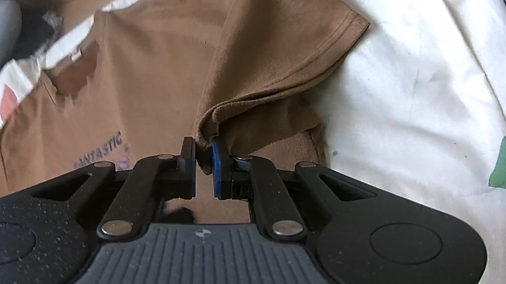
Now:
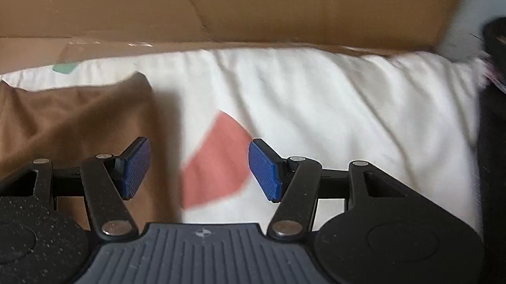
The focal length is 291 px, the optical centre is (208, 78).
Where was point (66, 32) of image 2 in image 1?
out of view
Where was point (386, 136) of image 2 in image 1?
out of view
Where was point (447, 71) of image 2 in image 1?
out of view
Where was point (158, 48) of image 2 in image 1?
out of view
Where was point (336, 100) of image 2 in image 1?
out of view
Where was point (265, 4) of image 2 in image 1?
out of view
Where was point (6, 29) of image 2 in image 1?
out of view
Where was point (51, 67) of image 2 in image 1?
out of view
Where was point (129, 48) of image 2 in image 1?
out of view
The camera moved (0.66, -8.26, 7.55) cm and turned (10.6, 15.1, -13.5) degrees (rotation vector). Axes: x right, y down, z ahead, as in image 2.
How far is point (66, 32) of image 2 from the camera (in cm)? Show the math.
Same point in image 1: out of view, so can't triangulate
Depth ≈ 37.2 cm
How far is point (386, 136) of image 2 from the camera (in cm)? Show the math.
Same point in image 1: out of view, so can't triangulate
Depth ≈ 17.1 cm
